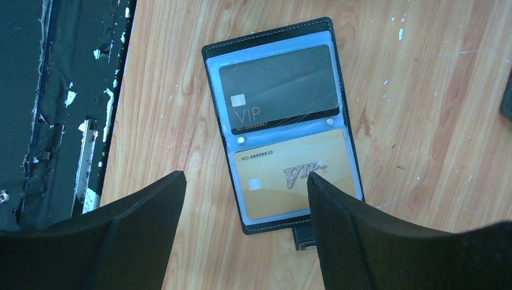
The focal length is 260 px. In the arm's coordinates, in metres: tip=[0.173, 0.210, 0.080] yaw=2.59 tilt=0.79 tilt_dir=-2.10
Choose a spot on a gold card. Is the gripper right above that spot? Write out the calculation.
Gold card: at (276, 165)
Where the gripper would land: (247, 163)
Gap right in the picture ≈ 0.022 m
Gap up in the picture ≈ -0.002 m
Picture right, in the arm's axes = (cos(yaw), sin(yaw)) = (cos(2.59), sin(2.59)) = (-0.852, 0.524)
Picture up, in the arm's axes = (-sin(yaw), cos(yaw)) = (-0.524, -0.852)
Move = gap right * picture right + gap up * picture up = 0.022 * (-0.852, 0.524) + (-0.002) * (-0.524, -0.852) = (-0.018, 0.013) m
New position = tip + move = (0.173, 0.210) + (-0.018, 0.013) = (0.155, 0.223) m
Length of the move = sqrt((-0.018)^2 + 0.013^2) = 0.022 m
Lined up (within 0.02 m)? 0.022 >= 0.02, so no
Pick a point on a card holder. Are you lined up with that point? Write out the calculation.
Card holder: at (274, 72)
Where the gripper would land: (247, 163)
Gap right in the picture ≈ 0.020 m
Gap up in the picture ≈ 0.070 m
Picture right, in the arm's axes = (cos(yaw), sin(yaw)) = (cos(2.59), sin(2.59)) = (-0.852, 0.524)
Picture up, in the arm's axes = (-sin(yaw), cos(yaw)) = (-0.524, -0.852)
Move = gap right * picture right + gap up * picture up = 0.020 * (-0.852, 0.524) + 0.070 * (-0.524, -0.852) = (-0.054, -0.049) m
New position = tip + move = (0.173, 0.210) + (-0.054, -0.049) = (0.119, 0.161) m
Length of the move = sqrt((-0.054)^2 + (-0.049)^2) = 0.073 m
Lined up (within 0.02 m)? 0.073 >= 0.02, so no
